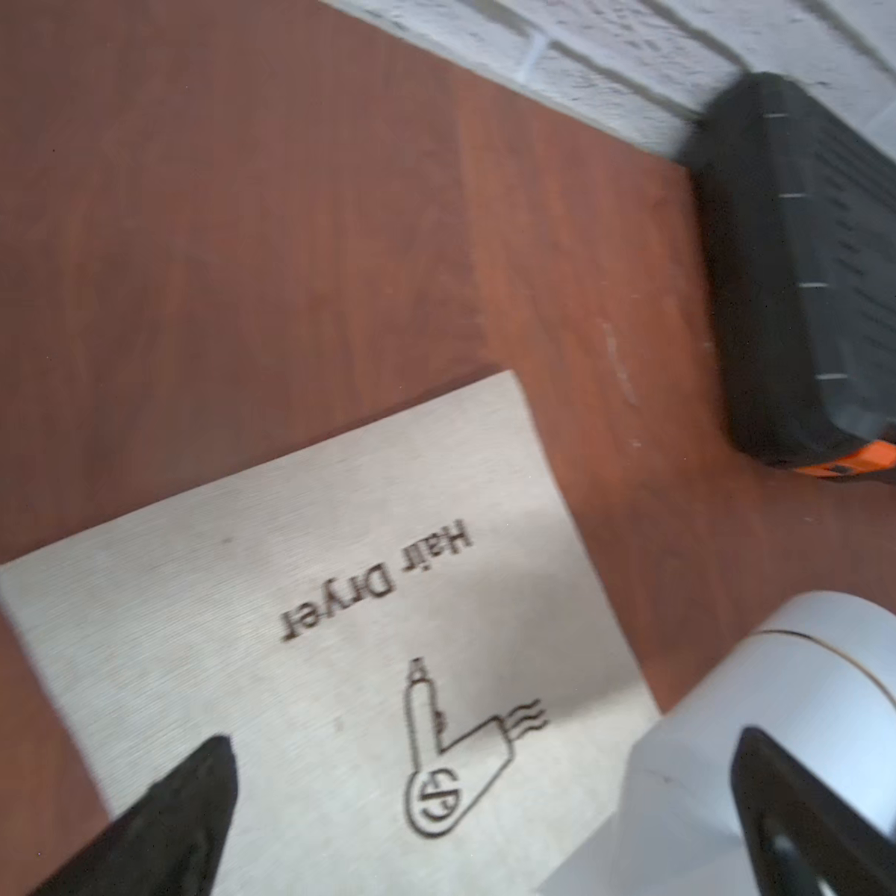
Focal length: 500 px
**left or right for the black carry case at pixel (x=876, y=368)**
right

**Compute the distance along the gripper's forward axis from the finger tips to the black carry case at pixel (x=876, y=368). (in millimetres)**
about 242 millimeters

